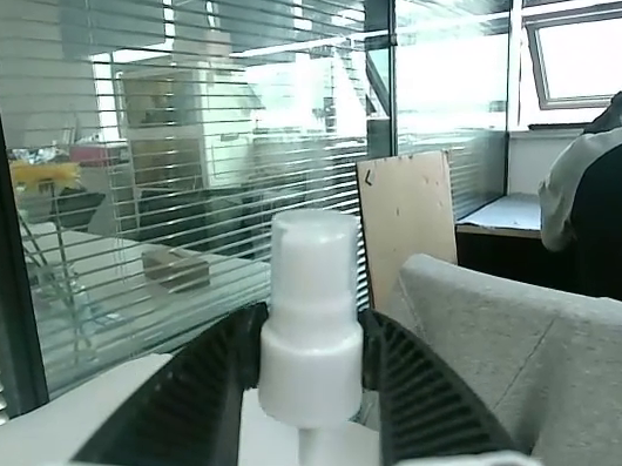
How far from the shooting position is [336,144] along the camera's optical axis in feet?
3.746

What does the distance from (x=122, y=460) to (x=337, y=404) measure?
5.5 centimetres

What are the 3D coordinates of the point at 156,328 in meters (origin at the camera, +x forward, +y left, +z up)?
(0.825, 0.237, -0.146)

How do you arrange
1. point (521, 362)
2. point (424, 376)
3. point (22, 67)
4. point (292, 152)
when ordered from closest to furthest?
point (424, 376)
point (521, 362)
point (22, 67)
point (292, 152)

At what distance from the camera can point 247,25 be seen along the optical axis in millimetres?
921

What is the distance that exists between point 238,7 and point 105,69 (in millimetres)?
287

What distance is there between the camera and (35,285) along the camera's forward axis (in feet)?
2.222

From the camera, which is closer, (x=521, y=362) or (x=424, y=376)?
(x=424, y=376)

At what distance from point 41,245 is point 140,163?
0.177 meters

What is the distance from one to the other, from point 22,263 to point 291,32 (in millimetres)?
632

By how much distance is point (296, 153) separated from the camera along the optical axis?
1046mm

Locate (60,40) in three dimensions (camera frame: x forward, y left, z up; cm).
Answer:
(67.7, 31.3, 24.1)

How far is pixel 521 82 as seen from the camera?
210.9 centimetres

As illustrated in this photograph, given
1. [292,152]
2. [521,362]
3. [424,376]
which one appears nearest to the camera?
[424,376]

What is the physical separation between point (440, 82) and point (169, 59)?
0.928 meters

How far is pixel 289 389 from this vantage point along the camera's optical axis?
0.398 feet

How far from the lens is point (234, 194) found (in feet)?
3.043

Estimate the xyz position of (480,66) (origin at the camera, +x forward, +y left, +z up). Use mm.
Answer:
(1713, -554, 544)

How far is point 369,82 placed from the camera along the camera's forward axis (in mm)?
1223

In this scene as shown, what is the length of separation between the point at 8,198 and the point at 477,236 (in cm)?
137.4

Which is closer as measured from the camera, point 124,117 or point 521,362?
point 521,362

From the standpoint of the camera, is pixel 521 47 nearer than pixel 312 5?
No

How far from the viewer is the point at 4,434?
620 millimetres
